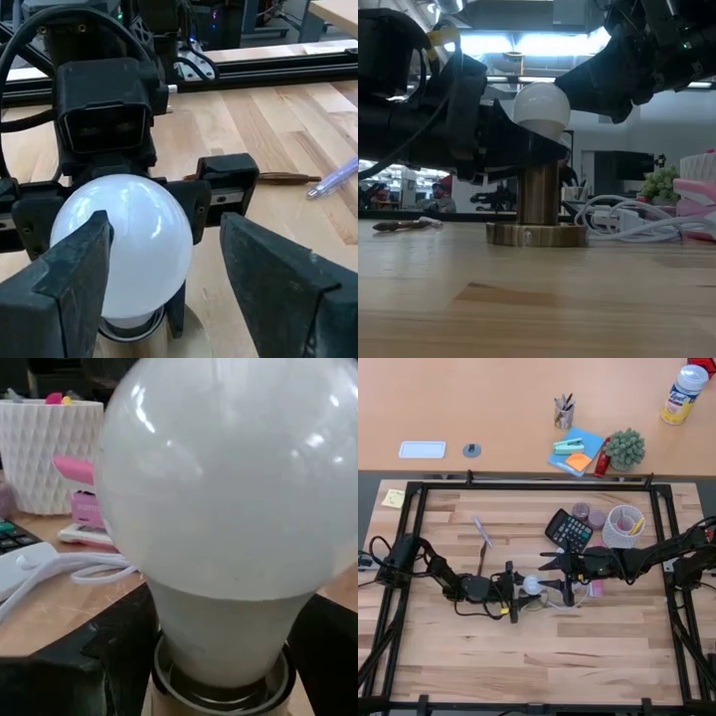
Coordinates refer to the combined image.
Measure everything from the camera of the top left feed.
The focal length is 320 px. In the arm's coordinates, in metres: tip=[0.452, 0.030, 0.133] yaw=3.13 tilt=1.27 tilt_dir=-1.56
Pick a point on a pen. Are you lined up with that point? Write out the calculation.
Pen: pixel (351, 170)
Spot straight below the gripper: (172, 270)
Offset right in the picture ~ 0.202 m
Offset up in the picture ~ 0.197 m
Picture right, in the arm's axes = (cos(yaw), sin(yaw)) = (cos(3.13), sin(3.13)) = (-1.000, 0.012)
Picture up, in the arm's axes = (-sin(yaw), cos(yaw)) = (-0.012, -1.000)
Move = offset right * picture right + offset up * picture up = 0.202 * (-1.000, 0.012) + 0.197 * (-0.012, -1.000) = (-0.204, -0.195) m
Target = tip + move = (0.452, 0.030) + (-0.204, -0.195) = (0.248, -0.165) m
Distance to move = sqrt((-0.204)**2 + (-0.195)**2) = 0.282 m
Lined up (within 0.02 m)? 0.282 >= 0.02, so no
